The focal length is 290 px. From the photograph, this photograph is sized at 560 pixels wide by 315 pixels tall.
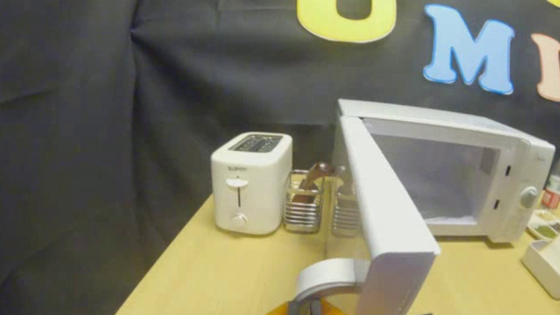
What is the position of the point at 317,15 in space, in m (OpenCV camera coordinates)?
(0.102, -0.481, 0.734)

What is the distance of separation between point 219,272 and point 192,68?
0.637m

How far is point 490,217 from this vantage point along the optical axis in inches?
18.51

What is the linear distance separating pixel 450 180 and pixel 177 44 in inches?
34.02

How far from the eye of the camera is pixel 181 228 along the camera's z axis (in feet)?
3.188

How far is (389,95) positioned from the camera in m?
0.785

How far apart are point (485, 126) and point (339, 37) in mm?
499

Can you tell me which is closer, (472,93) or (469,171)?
(469,171)

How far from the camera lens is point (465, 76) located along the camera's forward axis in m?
0.746

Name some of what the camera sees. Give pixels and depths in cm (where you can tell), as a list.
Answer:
- white toaster [252,182]: 50.3 cm
- door handle [334,274]

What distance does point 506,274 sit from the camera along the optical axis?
1.217 feet

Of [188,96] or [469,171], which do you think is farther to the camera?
[188,96]

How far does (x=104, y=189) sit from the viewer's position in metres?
0.718

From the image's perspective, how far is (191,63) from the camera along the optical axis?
76.5 cm

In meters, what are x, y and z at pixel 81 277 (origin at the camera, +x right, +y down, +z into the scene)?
(-0.603, 0.383, 0.613)

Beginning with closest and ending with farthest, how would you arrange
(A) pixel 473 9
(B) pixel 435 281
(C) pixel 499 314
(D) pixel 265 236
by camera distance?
(C) pixel 499 314 → (B) pixel 435 281 → (D) pixel 265 236 → (A) pixel 473 9

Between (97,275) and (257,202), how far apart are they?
2.107ft

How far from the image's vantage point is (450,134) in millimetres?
417
